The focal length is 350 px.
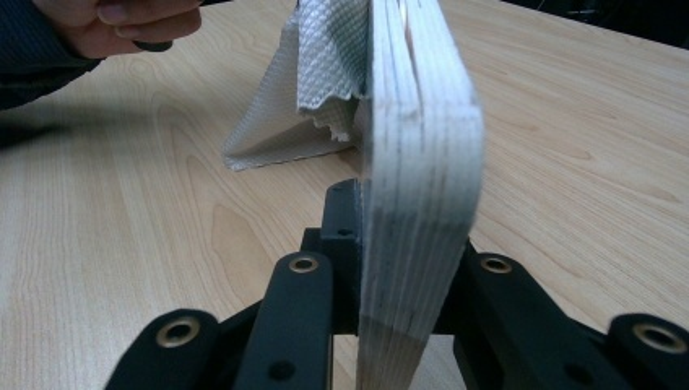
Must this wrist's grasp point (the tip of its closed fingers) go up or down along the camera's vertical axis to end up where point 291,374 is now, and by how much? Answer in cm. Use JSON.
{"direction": "down", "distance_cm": 1.9}

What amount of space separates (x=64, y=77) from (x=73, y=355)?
0.180 meters

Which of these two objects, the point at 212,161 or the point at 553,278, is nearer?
the point at 553,278

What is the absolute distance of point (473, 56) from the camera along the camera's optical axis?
0.359 meters

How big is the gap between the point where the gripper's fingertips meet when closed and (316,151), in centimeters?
13.5

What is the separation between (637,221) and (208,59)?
1.269ft

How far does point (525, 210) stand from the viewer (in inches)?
7.85

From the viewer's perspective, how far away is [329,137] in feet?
0.758

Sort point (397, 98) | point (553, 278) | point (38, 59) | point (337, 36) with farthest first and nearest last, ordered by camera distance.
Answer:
point (38, 59) > point (553, 278) > point (337, 36) > point (397, 98)

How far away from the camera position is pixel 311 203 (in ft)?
0.684

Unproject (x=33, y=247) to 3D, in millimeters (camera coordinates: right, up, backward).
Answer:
(-167, -29, -188)

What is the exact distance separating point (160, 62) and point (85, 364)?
0.322 meters

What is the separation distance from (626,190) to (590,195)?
23 mm

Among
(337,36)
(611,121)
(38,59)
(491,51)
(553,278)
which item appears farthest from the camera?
(491,51)

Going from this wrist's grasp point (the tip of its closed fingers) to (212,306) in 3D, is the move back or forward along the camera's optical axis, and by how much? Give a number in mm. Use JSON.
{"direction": "forward", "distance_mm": 48}

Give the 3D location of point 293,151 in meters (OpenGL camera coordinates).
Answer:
(-0.034, 0.028, -0.235)

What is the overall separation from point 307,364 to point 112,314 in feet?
0.496

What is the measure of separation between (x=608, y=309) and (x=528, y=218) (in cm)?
5.7

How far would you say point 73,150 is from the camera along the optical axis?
256 millimetres

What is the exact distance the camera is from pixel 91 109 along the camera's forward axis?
0.300 meters

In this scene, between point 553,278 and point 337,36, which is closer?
point 337,36

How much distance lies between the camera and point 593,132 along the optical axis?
0.253 metres

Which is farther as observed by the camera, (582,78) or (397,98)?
(582,78)

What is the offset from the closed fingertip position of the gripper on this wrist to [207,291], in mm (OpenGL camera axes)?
(-73, -39, -54)

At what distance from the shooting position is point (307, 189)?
218 millimetres

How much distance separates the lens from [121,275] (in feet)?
0.572

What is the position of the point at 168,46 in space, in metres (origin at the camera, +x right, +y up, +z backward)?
(-0.111, 0.094, -0.221)
